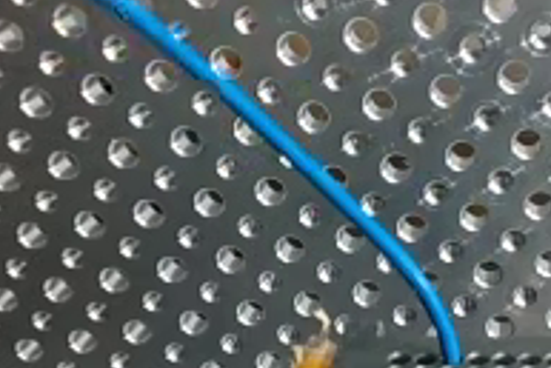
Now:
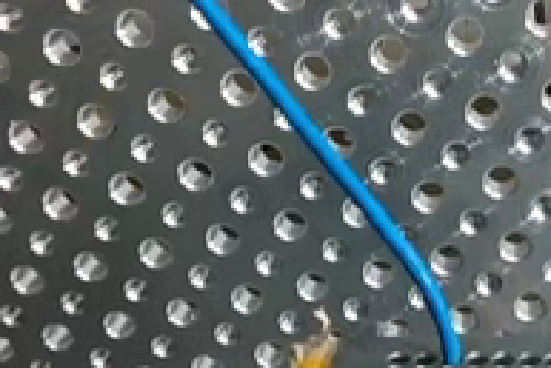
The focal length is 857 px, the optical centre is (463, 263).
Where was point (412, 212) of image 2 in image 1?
[459, 230]
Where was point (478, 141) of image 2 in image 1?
[520, 168]
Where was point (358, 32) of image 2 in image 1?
[419, 71]
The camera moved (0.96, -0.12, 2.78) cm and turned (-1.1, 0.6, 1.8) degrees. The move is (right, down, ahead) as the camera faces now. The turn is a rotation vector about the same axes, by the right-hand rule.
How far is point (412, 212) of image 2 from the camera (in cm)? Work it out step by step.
Match in image 1: (459, 230)
Lens distortion: small
Corrected for the turn = (459, 230) rotated by (1.1, -0.6, -1.8) degrees = (449, 214)
Disparity in x = 449 - 412 = 37 px
Pixels from centre = 449 - 463 = -14 px
Depth = (focal length * move right - pixels from centre * move ahead) / disparity = (857 * 0.96 - (-14) * 2.78) / 37 = (822.72 - (-38.92)) / 37 = 861.64 / 37 = 23.3 cm
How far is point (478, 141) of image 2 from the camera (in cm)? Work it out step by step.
Match in image 1: (520, 168)
Lens distortion: small
Corrected for the turn = (520, 168) rotated by (1.1, -0.6, -1.8) degrees = (508, 150)
Disparity in x = 508 - 478 = 30 px
Pixels from centre = 508 - 463 = 45 px
Depth = (focal length * move right - pixels from centre * move ahead) / disparity = (857 * 0.96 - 45 * 2.78) / 30 = (822.72 - 125.1) / 30 = 697.62 / 30 = 23.3 cm
